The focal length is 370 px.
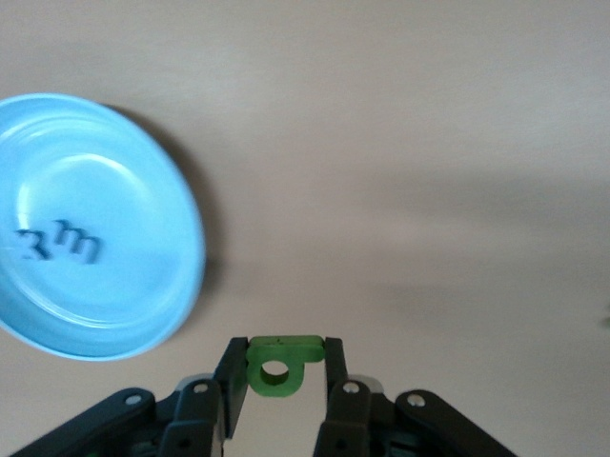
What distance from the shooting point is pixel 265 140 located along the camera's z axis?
0.26 m

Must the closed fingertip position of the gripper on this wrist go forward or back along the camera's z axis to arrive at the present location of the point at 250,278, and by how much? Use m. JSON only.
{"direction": "forward", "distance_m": 0.123}

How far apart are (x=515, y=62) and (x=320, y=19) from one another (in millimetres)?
128

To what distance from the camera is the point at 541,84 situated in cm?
23.6

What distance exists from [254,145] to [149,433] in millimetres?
197

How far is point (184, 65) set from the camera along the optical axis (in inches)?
9.95

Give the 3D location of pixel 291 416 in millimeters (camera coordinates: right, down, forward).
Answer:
(-15, 159, 317)

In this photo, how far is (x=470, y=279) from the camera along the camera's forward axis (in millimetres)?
273

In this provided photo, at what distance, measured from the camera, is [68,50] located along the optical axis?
0.844 ft

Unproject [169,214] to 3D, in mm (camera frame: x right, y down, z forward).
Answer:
(-103, -13, 275)

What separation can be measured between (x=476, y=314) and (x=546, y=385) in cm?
8.4

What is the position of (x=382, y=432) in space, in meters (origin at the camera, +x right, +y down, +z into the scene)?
(0.022, 0.058, 0.106)

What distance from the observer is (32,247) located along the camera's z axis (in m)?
0.29

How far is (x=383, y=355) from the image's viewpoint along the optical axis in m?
0.29

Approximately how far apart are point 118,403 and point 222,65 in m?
0.22

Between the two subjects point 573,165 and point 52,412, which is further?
point 52,412

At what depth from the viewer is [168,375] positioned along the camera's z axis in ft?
1.04

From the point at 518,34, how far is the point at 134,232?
29.8 centimetres

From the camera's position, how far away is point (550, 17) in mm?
227

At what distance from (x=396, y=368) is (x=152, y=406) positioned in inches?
8.99

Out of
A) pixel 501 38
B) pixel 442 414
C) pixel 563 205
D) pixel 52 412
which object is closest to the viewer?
pixel 442 414

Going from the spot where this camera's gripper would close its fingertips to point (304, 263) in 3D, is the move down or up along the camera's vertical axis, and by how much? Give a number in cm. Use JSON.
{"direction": "up", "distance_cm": 3.9}

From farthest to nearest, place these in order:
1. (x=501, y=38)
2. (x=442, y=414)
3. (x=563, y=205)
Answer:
(x=563, y=205), (x=501, y=38), (x=442, y=414)

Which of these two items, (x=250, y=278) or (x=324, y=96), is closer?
(x=324, y=96)

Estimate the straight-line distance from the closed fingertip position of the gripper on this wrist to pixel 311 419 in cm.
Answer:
18.1

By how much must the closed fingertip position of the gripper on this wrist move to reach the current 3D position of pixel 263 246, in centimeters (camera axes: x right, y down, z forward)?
(-2.3, -5.2, 11.6)
